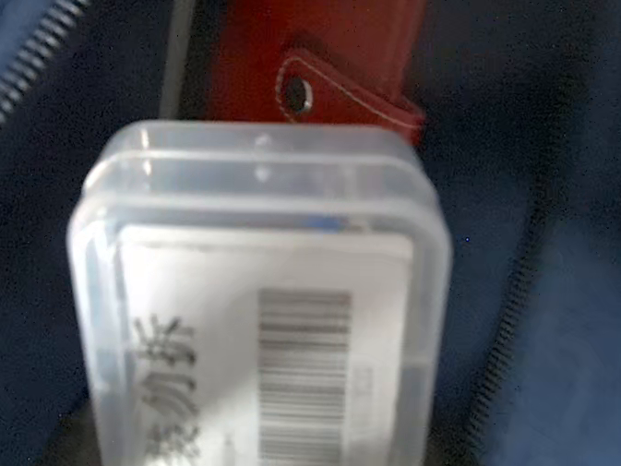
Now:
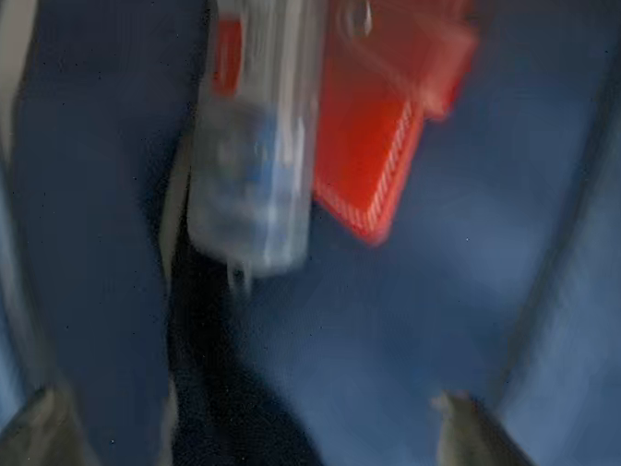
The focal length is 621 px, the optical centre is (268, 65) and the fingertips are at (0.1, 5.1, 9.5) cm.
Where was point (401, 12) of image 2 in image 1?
[342, 89]
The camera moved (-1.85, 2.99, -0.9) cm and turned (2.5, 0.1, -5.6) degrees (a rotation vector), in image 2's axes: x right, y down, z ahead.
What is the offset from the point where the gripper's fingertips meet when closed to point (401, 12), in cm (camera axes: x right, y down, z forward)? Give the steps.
Match in image 1: (342, 89)
Lens distortion: small
With the camera's turn undone = (342, 89) rotated by (-2.5, -0.1, 5.6) degrees = (337, 123)
Disparity in y = 123 - 12 = 111 px
Pixels from centre = 123 - 65 = 58 px
Depth = (focal length * move down - pixels from centre * move ahead) / disparity = (621 * 2.99 - 58 * (-0.9)) / 111 = (1856.79 - (-52.2)) / 111 = 1908.99 / 111 = 17.2 cm
Right of the camera = (x - centre x) * depth / focal length = (401 - 268) * 17.2 / 621 = 3.7 cm
Down from the camera = (y - centre y) * depth / focal length = (12 - 65) * 17.2 / 621 = -1.5 cm
Offset = (right, down, depth) - fingertips = (3.7, -1.5, 17.2) - (0.1, 5.1, 9.5) = (3.6, -6.6, 7.7) cm
Between the fingers? no
